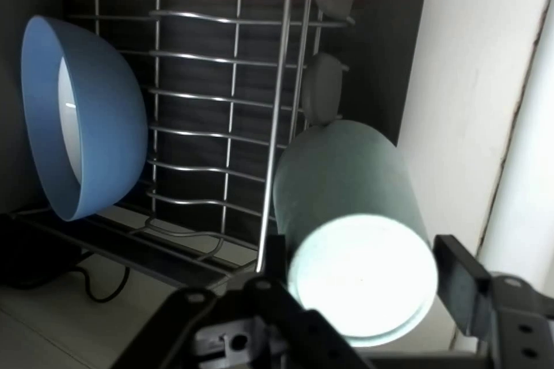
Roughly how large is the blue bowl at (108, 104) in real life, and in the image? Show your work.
Actual size ≈ 15.9 cm
Opposite edges: (71, 24), (100, 209)
Apparent size = sqrt((100 - 71)^2 + (209 - 24)^2) = 187 px
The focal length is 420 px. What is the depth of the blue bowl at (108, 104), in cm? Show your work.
Depth = focal length * actual size / apparent size = 420 * 15.9 / 187 = 35.7 cm
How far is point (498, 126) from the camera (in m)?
0.303
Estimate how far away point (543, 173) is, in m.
0.288
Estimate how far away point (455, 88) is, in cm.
31.3
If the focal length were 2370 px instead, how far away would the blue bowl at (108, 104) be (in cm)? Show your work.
Depth = focal length * actual size / apparent size = 2370 * 15.9 / 187 = 201.5 cm
